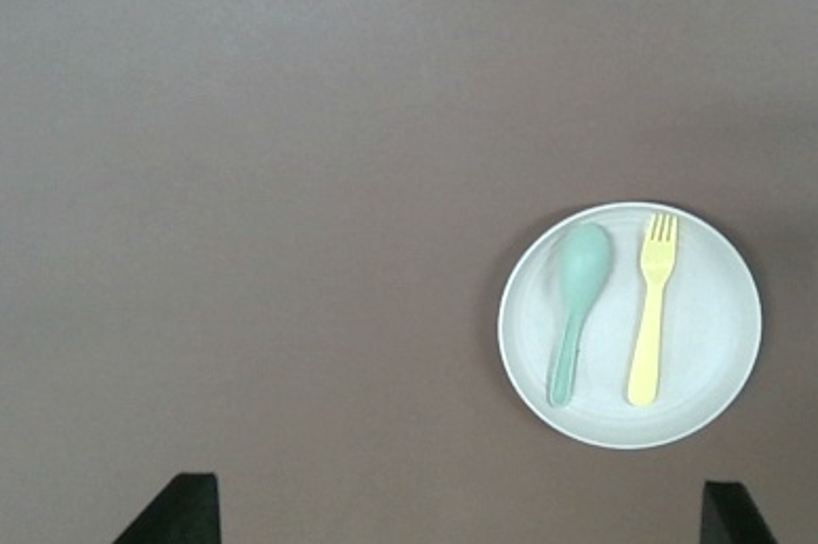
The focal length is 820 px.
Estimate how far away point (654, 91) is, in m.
0.608
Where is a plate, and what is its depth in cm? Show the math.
Pixel: (711, 313)
Opposite edges: (498, 325), (760, 325)
Size in pixels = 760 − 498 = 262 px
True size ≈ 20.3 cm
Distance = focal length × true size / size in pixels = 820 × 20.3 / 262 = 63.5 cm
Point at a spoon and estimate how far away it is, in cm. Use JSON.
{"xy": [585, 249], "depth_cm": 61.8}
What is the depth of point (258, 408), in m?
0.667
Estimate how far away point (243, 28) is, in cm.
60.1
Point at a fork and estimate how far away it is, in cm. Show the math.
Pixel: (660, 239)
Opposite edges: (642, 406), (662, 213)
Size in pixels = √((662 − 642)² + (406 − 213)²) = 194 px
True size ≈ 15.7 cm
Distance = focal length × true size / size in pixels = 820 × 15.7 / 194 = 66.4 cm
